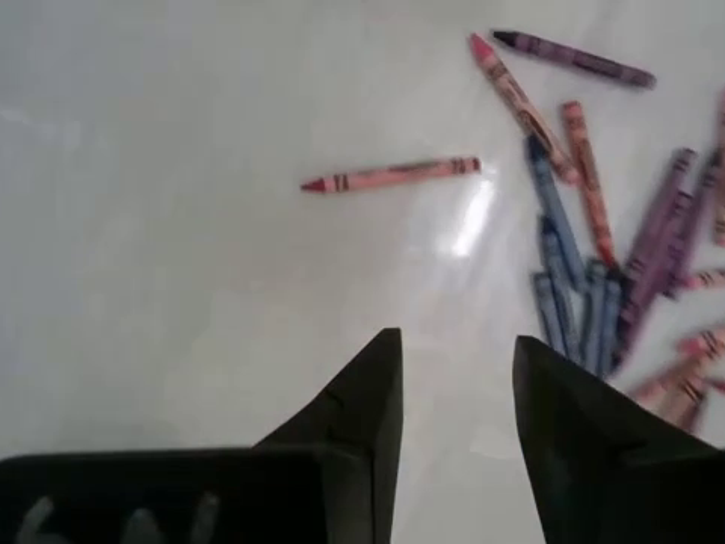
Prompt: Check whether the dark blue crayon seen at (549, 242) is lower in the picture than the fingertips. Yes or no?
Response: No

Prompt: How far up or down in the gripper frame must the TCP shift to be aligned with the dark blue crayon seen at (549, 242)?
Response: Down: 2.2 centimetres

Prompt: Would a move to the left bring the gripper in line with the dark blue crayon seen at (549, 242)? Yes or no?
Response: No

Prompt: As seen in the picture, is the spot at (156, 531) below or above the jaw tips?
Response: Below

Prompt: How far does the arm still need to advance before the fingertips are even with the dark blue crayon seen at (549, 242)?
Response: 16.3 centimetres

